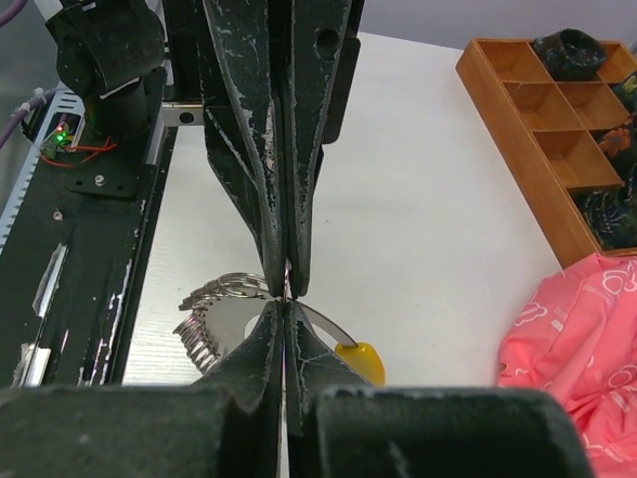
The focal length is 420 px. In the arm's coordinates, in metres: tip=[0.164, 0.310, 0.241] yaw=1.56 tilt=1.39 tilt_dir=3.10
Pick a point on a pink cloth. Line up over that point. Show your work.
Pink cloth: at (570, 344)
Where the gripper would land: (284, 309)
Offset right in the image ≈ 0.278 m
Offset up in the image ≈ 0.054 m (as if seen from straight overhead; perspective puts the point's pixel below the landing spot)
Image right, in the arm's axes = (cos(yaw), sin(yaw)) = (cos(1.56), sin(1.56)) = (0.011, 1.000)
Image up, in the arm's axes = (-sin(yaw), cos(yaw)) = (-1.000, 0.011)
Move = offset right × image right + offset up × image up = 0.278 × (0.011, 1.000) + 0.054 × (-1.000, 0.011) = (-0.051, 0.279) m
New position = tip + move = (0.164, 0.310) + (-0.051, 0.279) = (0.113, 0.589) m
Length of the move = √((-0.051)² + 0.279²) = 0.284 m
Lined up before the move (within 0.02 m)? 0.284 ≥ 0.02, so no
